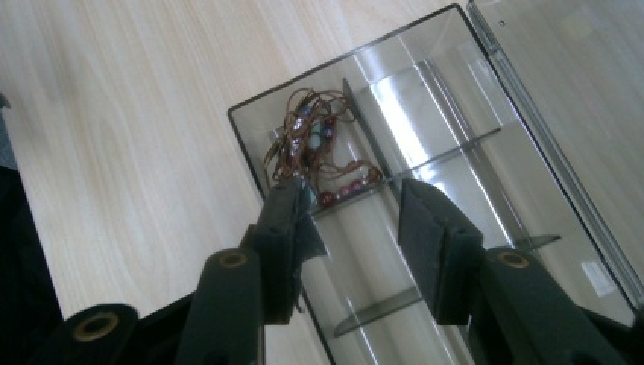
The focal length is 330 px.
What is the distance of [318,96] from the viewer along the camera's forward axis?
0.178m

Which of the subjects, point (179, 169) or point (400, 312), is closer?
point (400, 312)

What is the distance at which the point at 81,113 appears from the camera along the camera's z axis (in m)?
0.221

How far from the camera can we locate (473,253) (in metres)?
0.070

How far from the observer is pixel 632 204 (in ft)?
0.582

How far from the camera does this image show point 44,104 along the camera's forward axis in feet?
0.738

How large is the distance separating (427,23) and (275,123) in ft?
0.342

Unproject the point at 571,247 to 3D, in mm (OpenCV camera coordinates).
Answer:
(135, 35, 176)

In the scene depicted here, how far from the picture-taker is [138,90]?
21.9cm

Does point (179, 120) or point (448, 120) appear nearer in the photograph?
point (448, 120)

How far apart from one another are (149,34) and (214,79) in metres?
0.060

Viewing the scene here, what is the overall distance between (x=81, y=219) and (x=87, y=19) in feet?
0.462

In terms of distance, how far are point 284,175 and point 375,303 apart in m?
0.087

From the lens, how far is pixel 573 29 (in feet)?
0.635

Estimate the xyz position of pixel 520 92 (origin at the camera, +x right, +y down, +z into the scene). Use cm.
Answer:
(11.5, -5.2, 19.0)

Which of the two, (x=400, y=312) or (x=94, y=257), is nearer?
(x=400, y=312)

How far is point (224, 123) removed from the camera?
0.687 feet
